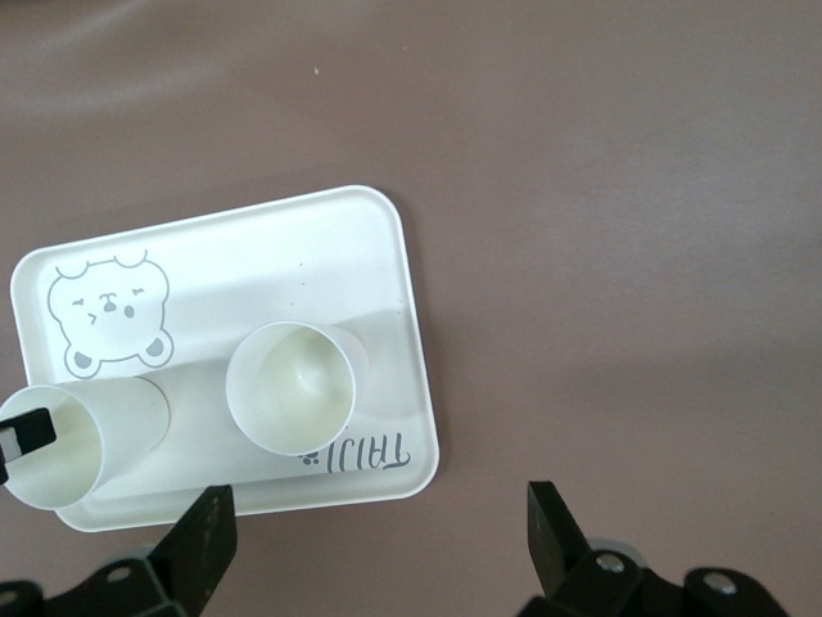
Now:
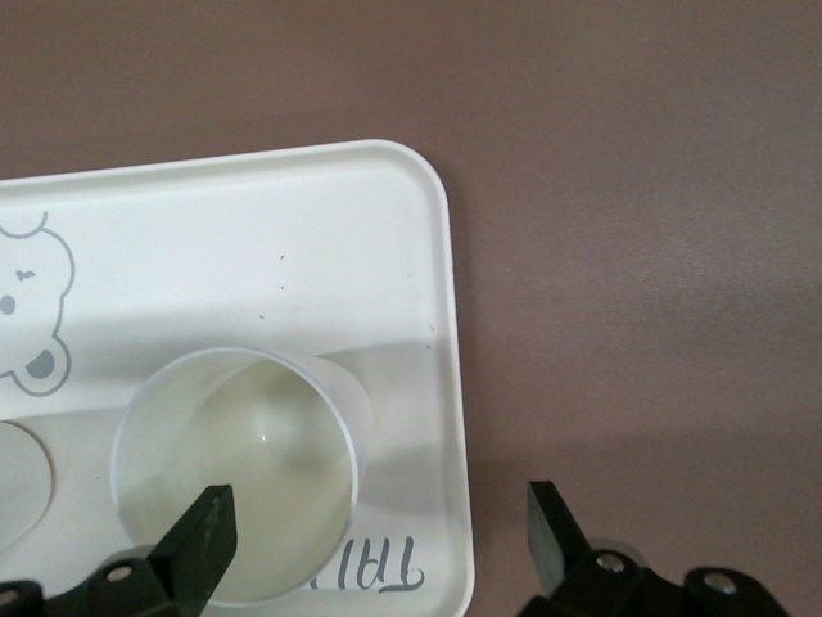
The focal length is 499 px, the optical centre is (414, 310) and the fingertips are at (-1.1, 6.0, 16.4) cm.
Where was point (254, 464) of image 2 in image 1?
[298, 394]
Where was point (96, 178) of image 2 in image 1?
[177, 225]
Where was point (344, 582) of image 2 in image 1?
[361, 465]
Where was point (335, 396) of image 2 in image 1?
[345, 349]
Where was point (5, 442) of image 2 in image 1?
[141, 392]
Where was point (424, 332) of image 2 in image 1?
[395, 303]
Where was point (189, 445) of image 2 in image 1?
[261, 383]
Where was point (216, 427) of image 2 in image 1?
[275, 372]
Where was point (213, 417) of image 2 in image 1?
[273, 365]
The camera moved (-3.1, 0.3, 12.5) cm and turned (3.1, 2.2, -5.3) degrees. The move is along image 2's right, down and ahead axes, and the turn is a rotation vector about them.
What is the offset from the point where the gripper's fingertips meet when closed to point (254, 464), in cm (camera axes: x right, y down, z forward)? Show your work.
Same point in image 1: (298, 394)
Lens distortion: small
With the camera's turn undone = (298, 394) rotated by (-3.1, -2.2, 5.3) degrees = (268, 411)
Shift in y = 411 − 464 = -53 px
Pixels from centre = 411 − 310 = 101 px
Depth = (focal length × move down − pixels from centre × move ahead) ÷ shift = (499 × 0.3 − 101 × 12.5) ÷ (-53) = (149.7 − 1262.5) ÷ (-53) = -1112.8 ÷ (-53) = 21.0 cm
Right of the camera = (x − centre x) × depth ÷ focal length = (254 − 414) × 21.0 ÷ 499 = -6.7 cm
Down from the camera = (y − centre y) × depth ÷ focal length = (464 − 310) × 21.0 ÷ 499 = 6.5 cm
From the fingertips = (right, down, depth) − fingertips = (-6.7, 6.5, 21.0) − (-1.1, 6.0, 16.4) = (-5.6, 0.5, 4.6) cm
Is that point where the fingertips would close? no
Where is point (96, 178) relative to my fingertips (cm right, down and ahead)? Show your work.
Same point in image 1: (177, 225)
Lens distortion: small
With the camera's turn undone = (177, 225) rotated by (-3.1, -2.2, 5.3) degrees = (163, 229)
Shift in x = 163 − 96 = 67 px
Pixels from centre = 163 − 414 = -251 px
Depth = (focal length × move right − pixels from centre × move ahead) ÷ shift = (499 × (-3.1) − (-251) × 12.5) ÷ 67 = (-1546.9 − (-3137.5)) ÷ 67 = 1590.6 ÷ 67 = 23.7 cm
Right of the camera ≈ -15.3 cm
Down from the camera ≈ -6.4 cm
From the fingertips = (right, down, depth) − fingertips = (-15.3, -6.4, 23.7) − (-1.1, 6.0, 16.4) = (-14.2, -12.4, 7.3) cm
Is that point where the fingertips would close? no
